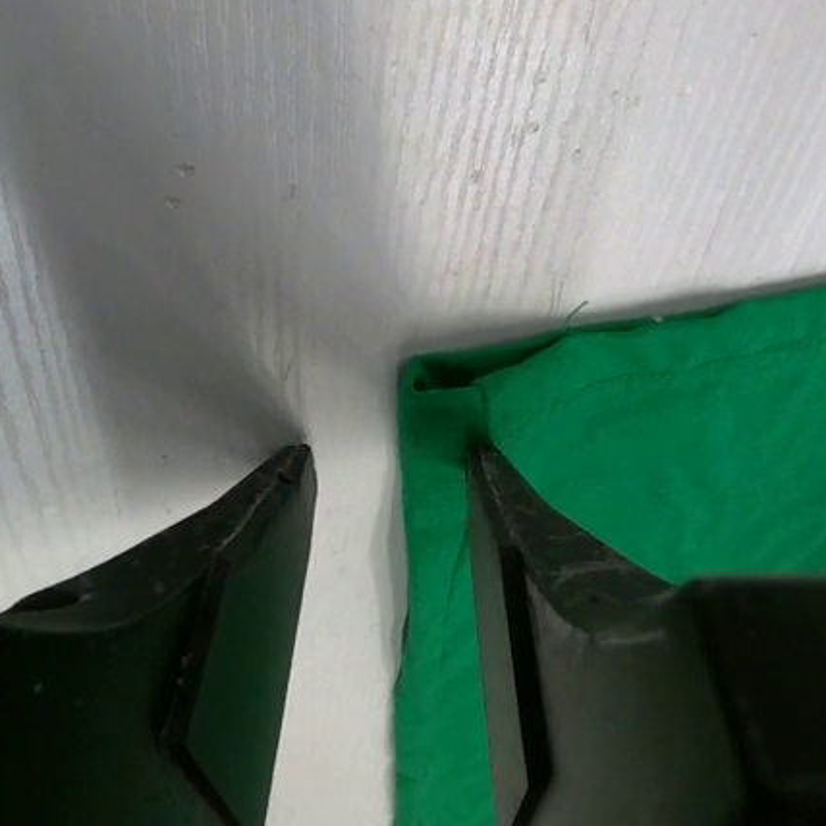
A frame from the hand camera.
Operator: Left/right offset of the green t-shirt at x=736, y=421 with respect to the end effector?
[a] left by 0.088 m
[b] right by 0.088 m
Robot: [b] right by 0.088 m
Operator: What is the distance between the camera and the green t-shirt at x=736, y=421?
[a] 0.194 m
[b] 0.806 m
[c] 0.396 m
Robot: [a] 0.194 m
